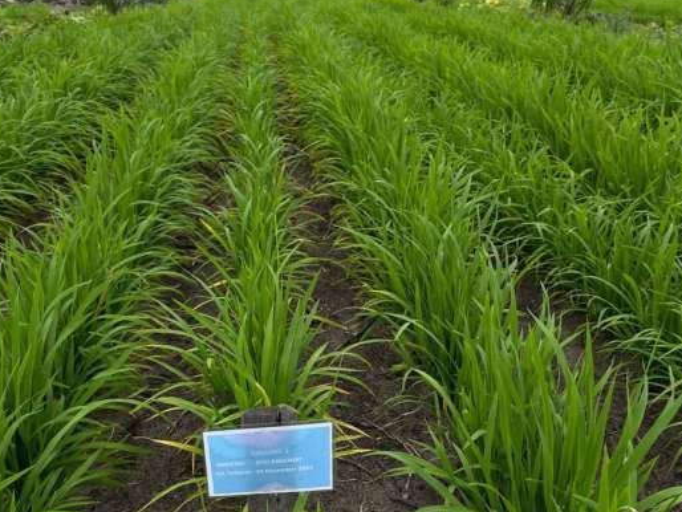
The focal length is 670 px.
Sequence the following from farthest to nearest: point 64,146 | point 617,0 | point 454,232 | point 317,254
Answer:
point 617,0 > point 64,146 > point 317,254 > point 454,232

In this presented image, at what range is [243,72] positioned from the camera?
5.84 metres

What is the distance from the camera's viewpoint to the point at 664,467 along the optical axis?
5.70ft

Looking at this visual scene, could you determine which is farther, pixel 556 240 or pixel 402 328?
pixel 556 240

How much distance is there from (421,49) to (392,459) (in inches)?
175

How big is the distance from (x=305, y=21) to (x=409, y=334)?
25.1ft

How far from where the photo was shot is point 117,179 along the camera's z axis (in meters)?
2.79

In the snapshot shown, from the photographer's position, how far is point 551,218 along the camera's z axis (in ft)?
8.56

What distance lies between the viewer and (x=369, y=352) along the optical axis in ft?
7.26

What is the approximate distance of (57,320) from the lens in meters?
1.68

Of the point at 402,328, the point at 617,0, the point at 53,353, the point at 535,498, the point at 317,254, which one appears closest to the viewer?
the point at 535,498

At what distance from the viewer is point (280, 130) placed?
468 cm

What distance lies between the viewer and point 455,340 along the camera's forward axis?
72.0 inches

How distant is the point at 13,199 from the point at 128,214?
0.70 meters

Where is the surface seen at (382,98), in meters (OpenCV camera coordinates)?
(0.24, -0.93, 4.05)

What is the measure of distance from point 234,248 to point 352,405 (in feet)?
2.37

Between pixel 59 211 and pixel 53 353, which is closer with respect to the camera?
pixel 53 353

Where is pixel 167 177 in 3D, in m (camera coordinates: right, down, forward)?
(-0.76, -0.34, 2.89)

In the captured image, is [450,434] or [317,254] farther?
[317,254]

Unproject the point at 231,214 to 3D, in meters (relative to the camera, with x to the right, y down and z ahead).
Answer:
(-0.44, -0.17, 2.67)

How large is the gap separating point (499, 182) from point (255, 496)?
6.32ft

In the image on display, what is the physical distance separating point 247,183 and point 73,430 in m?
1.37

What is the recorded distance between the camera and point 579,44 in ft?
17.9
